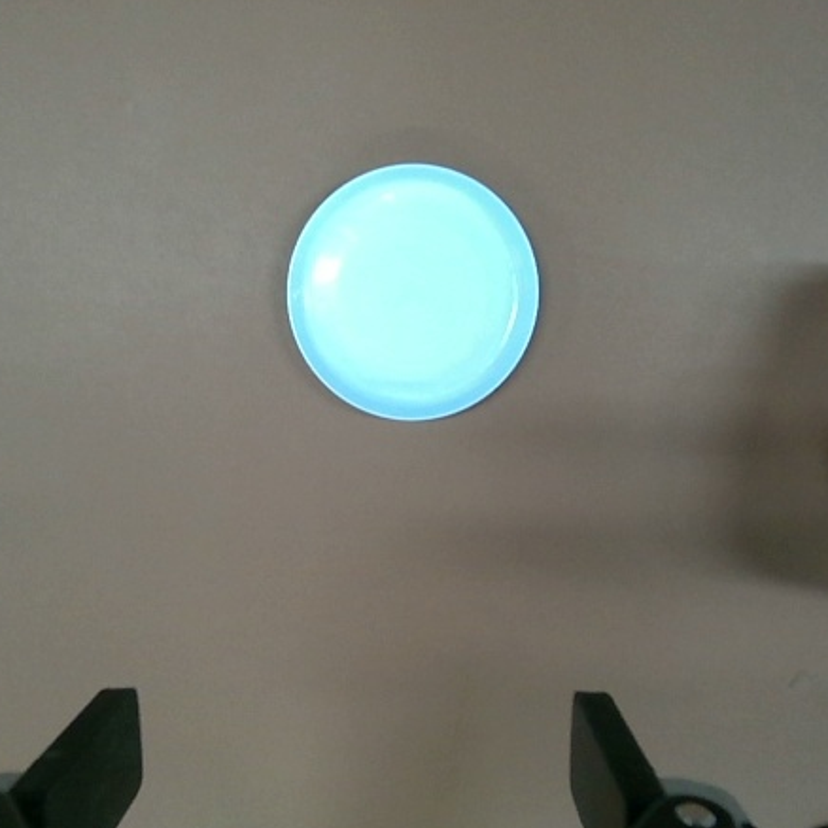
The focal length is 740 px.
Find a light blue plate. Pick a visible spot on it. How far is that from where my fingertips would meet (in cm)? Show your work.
Where the fingertips would meet: pixel (355, 733), depth ≈ 16.4 cm
Light blue plate: pixel (414, 273), depth ≈ 55.0 cm
Forward = object depth - fingertip depth = 55.0 - 16.4 = 38.6 cm
Right of the fingertips ≈ 2.1 cm
Down from the fingertips ≈ -19.9 cm
Total distance = √(forward² + right² + down²) = √(38.6² + 2.1² + (-19.9)²) = 43.5 cm
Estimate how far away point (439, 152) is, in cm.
53.9
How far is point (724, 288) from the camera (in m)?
0.56
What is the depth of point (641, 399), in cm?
57.4
